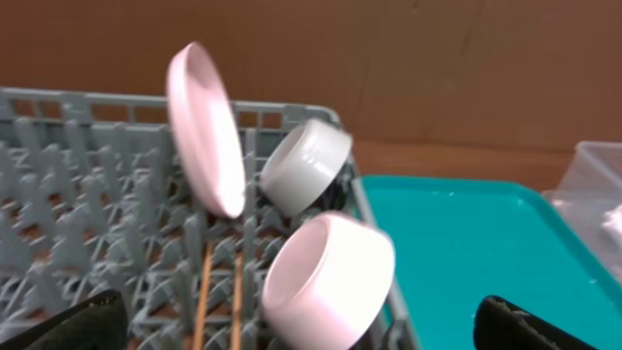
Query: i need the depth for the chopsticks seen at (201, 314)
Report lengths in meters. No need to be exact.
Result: About 0.32 meters from the camera.
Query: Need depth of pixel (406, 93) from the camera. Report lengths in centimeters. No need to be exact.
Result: Close to 60 centimeters.
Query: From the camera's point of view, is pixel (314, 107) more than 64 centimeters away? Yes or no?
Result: no
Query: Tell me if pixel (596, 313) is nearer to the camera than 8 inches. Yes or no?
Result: no
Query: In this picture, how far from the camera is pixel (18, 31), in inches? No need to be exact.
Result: I'd estimate 19 inches.
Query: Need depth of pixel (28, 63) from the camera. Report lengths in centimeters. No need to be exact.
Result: Close to 51 centimeters.
